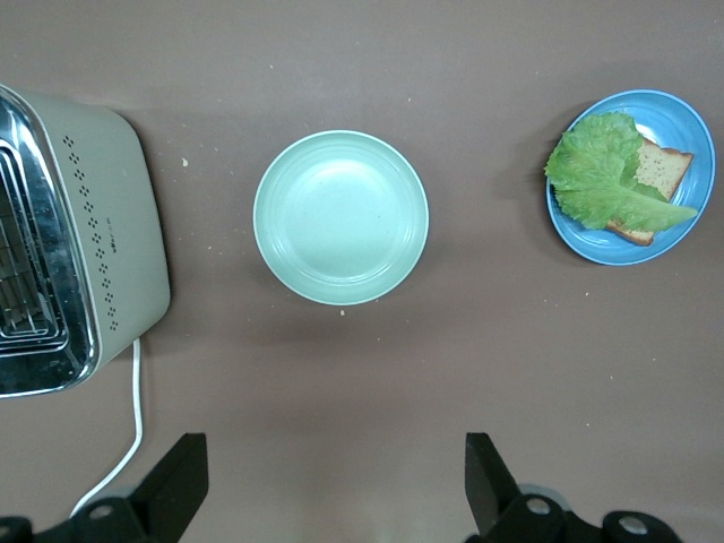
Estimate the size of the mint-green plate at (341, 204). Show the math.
True size ≈ 20.0 cm
Edges: (253, 217), (428, 217)
Apparent size = 428 − 253 = 175 px
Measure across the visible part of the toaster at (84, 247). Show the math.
True size ≈ 25.0 cm
Edges: (84, 104), (84, 380)
Apparent size = 380 − 104 = 276 px
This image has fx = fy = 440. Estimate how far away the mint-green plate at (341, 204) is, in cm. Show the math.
Depth = focal length × true size / apparent size = 440 × 20.0 / 175 = 50.3 cm
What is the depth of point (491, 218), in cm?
53.2
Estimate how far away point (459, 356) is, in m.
0.574
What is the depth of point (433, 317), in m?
0.560
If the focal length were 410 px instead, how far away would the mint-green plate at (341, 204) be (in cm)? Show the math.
Depth = focal length × true size / apparent size = 410 × 20.0 / 175 = 46.9 cm
